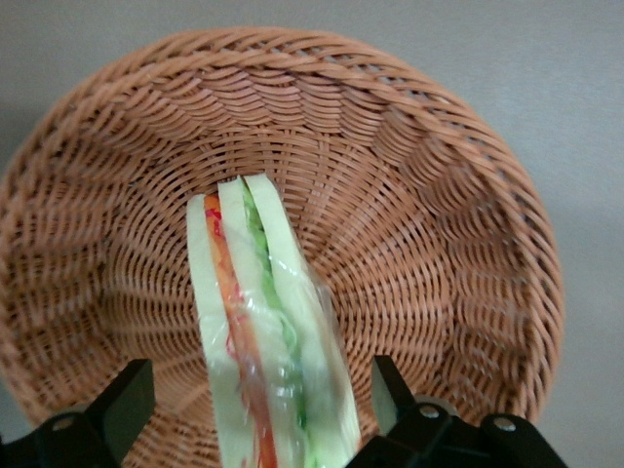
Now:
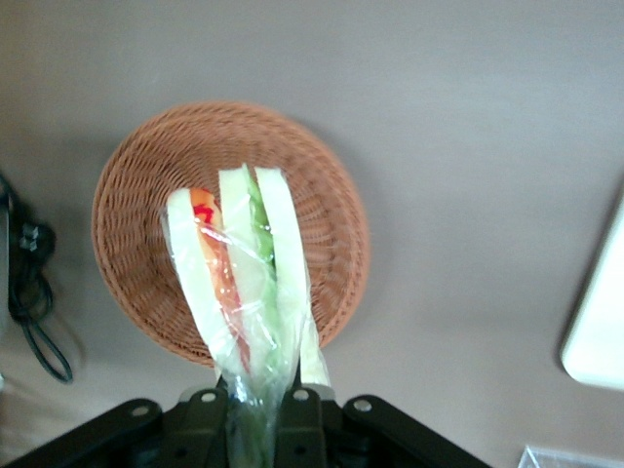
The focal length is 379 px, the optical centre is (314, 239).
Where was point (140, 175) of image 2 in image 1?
[98, 178]
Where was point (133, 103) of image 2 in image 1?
[95, 38]
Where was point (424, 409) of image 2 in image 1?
out of view
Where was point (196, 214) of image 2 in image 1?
moved
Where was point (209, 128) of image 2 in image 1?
[252, 89]
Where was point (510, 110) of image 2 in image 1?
out of view
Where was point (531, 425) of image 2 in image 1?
out of view
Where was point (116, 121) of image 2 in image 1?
[59, 70]
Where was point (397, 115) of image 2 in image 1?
[606, 101]
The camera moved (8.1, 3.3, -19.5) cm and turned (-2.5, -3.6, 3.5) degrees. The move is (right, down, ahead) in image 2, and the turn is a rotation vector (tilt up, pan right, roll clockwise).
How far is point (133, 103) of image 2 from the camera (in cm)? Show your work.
In image 1: (95, 38)
Lens distortion: small
Corrected for the turn = (95, 38) rotated by (2.5, 3.6, -3.5) degrees = (109, 37)
Disparity in y = 37 - 103 = -66 px
Pixels from centre = 37 - 239 = -202 px
Depth = (focal length · move down - pixels from centre · move ahead) / disparity = (379 · 3.3 - (-202) · (-19.5)) / (-66) = (1250.7 - 3939) / (-66) = -2688.3 / (-66) = 40.7 cm
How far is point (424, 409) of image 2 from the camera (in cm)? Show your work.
In image 1: out of view, so can't triangulate
Depth ≈ 49.1 cm
